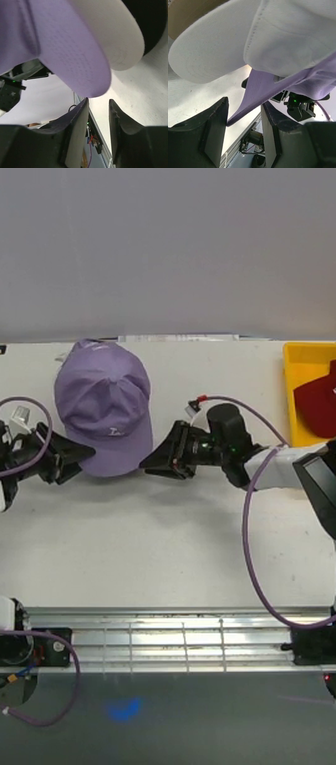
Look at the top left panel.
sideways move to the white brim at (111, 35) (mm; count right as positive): 12
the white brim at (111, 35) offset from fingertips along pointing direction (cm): 2.3
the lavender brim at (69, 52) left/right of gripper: left
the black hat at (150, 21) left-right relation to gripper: right
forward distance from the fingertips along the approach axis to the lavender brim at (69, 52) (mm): 7
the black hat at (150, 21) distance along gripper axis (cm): 3.5
